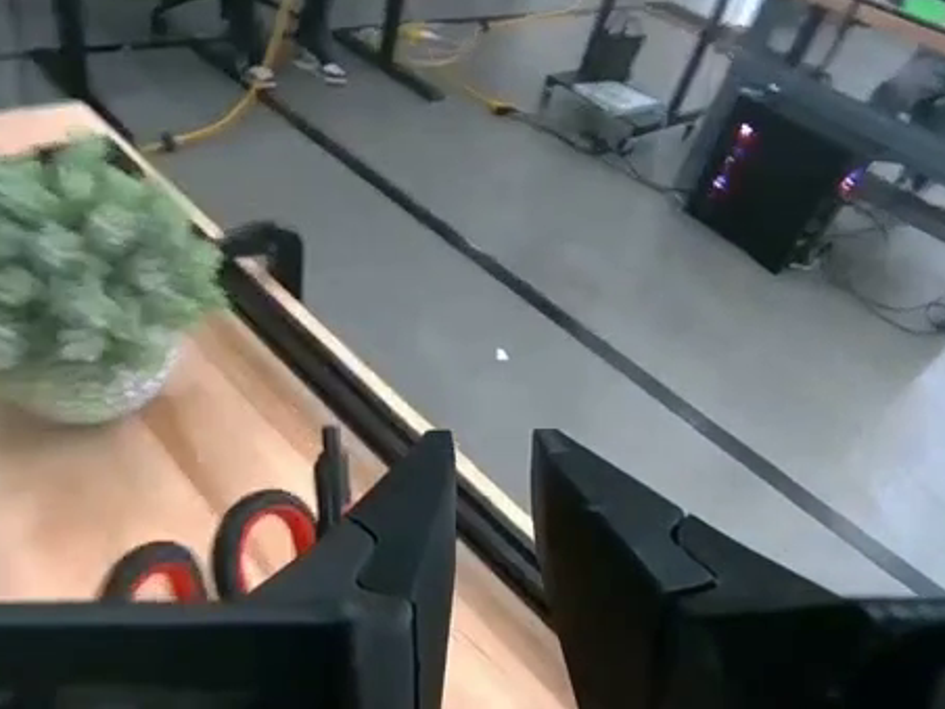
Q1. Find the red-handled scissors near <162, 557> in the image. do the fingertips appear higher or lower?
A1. In the image, the fingertips appear higher than the red-handled scissors near <162, 557>.

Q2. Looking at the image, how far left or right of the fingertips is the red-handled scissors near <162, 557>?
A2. That's 0.083 m to the left.

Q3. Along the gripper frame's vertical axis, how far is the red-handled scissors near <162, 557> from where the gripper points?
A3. Move 0.060 m down.

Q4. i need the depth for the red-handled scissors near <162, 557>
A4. About 0.178 m.

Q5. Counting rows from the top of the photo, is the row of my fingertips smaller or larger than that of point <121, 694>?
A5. The row number is smaller for the fingertips.

